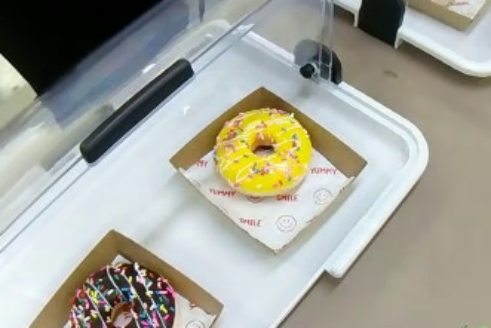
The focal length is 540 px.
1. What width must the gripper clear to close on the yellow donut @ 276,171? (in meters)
0.090
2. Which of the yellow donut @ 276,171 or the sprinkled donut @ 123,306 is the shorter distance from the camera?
sprinkled donut
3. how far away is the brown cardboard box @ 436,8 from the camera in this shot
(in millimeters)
627
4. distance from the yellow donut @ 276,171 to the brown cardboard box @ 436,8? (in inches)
12.5
